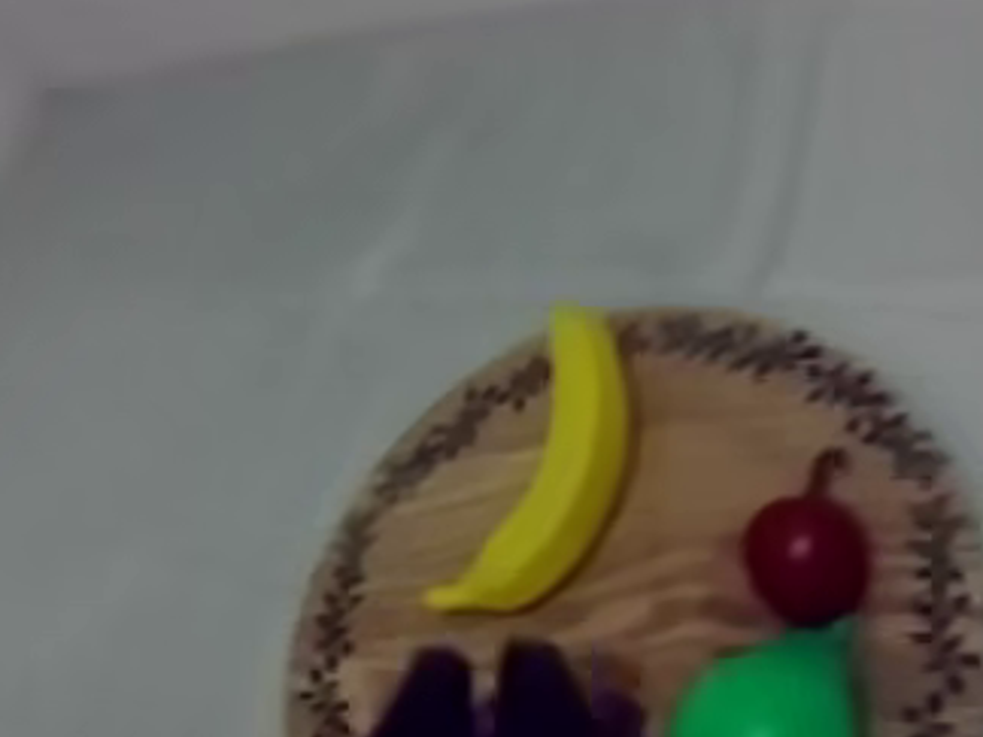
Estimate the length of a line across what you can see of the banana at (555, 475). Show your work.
True size ≈ 12.5 cm
Opposite edges: (494, 611), (615, 342)
Size in the image = sqrt((615 - 494)^2 + (611 - 342)^2) = 295 px
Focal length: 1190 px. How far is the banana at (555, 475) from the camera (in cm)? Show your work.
Distance = focal length * true size / size in the image = 1190 * 12.5 / 295 = 50.4 cm
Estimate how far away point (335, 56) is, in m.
0.77
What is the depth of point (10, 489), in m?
0.71
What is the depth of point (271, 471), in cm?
61.4
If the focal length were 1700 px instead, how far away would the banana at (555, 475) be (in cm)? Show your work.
Distance = focal length * true size / size in the image = 1700 * 12.5 / 295 = 72.0 cm
